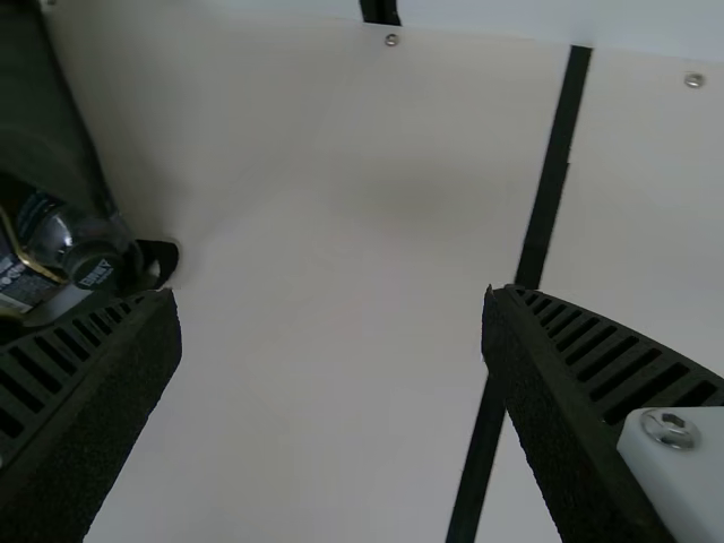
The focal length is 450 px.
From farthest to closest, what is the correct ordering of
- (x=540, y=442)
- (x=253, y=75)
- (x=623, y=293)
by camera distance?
(x=253, y=75) > (x=623, y=293) > (x=540, y=442)

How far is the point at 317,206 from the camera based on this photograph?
0.381 meters

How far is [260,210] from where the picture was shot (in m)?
0.390

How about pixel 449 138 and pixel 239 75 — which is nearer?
pixel 449 138

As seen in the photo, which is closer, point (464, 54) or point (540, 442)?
point (540, 442)

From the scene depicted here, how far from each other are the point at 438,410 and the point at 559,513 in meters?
0.250

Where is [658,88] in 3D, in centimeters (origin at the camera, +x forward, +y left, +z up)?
(35.6, -24.0, 14.8)

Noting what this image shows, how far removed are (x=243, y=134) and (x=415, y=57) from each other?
0.575 feet

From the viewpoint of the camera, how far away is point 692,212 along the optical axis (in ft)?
1.060

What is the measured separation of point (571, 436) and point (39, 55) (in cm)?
55.6

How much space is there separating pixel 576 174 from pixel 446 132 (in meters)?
0.110

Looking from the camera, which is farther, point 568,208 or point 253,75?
point 253,75

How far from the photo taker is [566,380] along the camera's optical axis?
0.078 meters

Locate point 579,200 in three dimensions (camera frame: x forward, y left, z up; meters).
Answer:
(0.341, -0.167, 0.054)

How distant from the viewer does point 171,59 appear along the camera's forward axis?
466mm

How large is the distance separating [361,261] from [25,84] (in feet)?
1.041

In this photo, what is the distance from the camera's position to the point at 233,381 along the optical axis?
0.349m

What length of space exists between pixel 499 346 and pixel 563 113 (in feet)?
1.078

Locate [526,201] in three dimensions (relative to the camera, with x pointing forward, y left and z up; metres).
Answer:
(0.348, -0.129, 0.054)

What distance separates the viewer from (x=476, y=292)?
33.5 cm

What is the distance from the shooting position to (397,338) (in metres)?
0.335

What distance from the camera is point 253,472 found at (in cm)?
32.5

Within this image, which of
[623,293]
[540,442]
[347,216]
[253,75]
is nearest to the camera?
[540,442]
